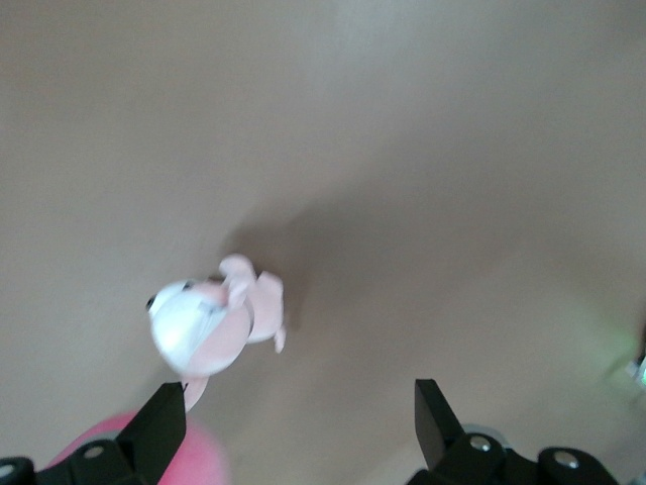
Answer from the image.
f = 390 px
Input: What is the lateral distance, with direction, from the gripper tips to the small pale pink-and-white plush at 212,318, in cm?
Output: 10.5 left
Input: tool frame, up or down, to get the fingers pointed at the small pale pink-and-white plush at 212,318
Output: down
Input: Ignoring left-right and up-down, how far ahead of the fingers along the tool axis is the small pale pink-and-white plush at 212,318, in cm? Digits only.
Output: 24.1
